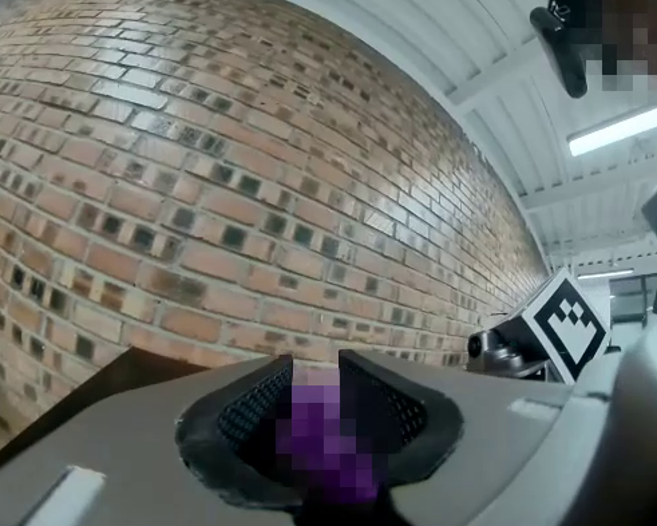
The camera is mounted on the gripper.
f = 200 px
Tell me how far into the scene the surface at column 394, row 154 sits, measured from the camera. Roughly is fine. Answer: 641 mm.
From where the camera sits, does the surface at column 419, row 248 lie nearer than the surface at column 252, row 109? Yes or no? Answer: No.
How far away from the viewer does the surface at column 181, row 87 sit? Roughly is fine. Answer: 313 mm.
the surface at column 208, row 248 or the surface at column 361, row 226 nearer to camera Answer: The surface at column 208, row 248.
